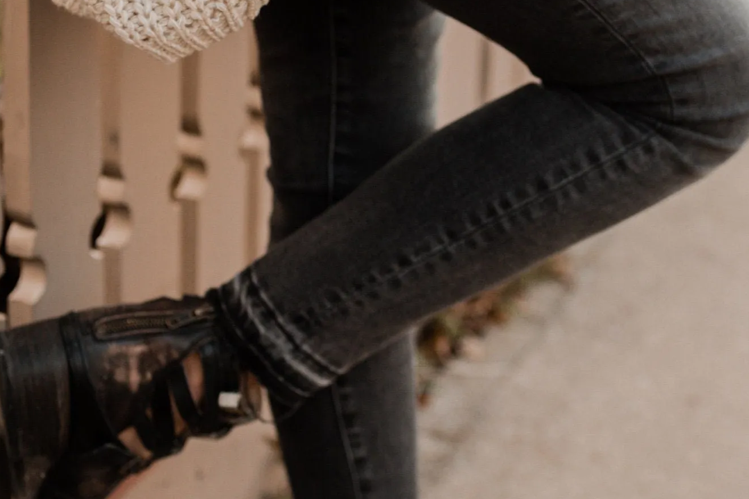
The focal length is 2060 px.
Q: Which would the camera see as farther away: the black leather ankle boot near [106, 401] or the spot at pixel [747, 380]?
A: The spot at pixel [747, 380]
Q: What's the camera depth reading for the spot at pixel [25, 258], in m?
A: Roughly 1.49 metres
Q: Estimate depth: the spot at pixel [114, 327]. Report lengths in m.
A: Roughly 1.36 metres
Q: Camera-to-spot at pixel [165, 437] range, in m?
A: Roughly 1.38 metres
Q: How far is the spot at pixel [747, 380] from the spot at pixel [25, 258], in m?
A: Roughly 0.86 metres
